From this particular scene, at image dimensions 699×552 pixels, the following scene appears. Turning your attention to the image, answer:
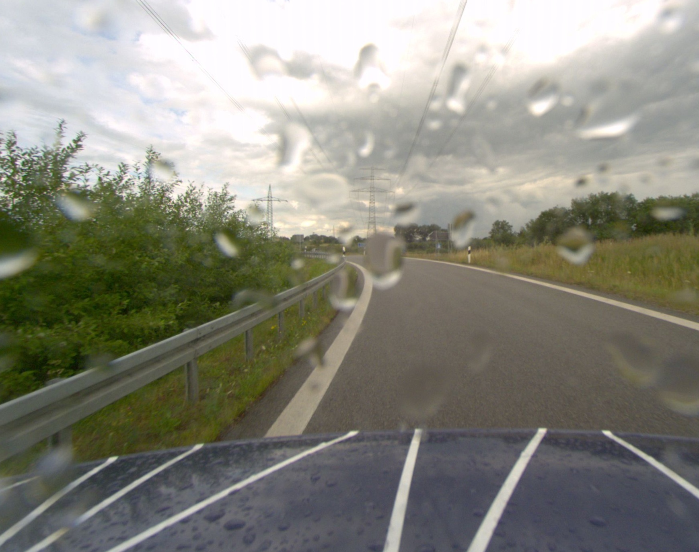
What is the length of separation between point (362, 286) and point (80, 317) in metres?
9.50

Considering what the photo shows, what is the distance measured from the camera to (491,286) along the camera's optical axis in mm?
11544

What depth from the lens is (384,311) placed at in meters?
8.74

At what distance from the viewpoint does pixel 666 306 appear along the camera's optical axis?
697 cm

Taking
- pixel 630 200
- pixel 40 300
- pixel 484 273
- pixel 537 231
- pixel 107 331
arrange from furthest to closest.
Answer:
pixel 537 231
pixel 630 200
pixel 484 273
pixel 107 331
pixel 40 300

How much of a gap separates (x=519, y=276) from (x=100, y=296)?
13073 millimetres

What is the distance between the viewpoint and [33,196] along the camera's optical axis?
6.39m

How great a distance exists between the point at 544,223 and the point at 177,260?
5695 cm

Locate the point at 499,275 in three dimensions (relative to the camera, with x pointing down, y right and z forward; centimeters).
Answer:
(2, 618, 1409)

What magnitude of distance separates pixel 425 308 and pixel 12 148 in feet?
27.5

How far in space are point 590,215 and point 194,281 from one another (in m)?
54.0

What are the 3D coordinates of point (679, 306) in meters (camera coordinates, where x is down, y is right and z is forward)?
(0.76, 7.63, 7.25)

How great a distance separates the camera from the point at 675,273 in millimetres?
10059

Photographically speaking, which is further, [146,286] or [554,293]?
[554,293]

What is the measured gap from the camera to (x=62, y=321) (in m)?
4.97

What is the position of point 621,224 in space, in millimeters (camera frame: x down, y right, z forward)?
(-6763, 36591, 42654)

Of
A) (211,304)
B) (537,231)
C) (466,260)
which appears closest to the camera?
(211,304)

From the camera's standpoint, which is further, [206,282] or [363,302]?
[363,302]

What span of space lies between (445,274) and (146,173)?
39.1ft

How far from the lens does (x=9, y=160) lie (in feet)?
22.6

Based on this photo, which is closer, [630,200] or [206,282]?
[206,282]

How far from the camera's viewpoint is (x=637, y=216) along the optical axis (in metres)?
41.1

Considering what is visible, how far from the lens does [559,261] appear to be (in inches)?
727
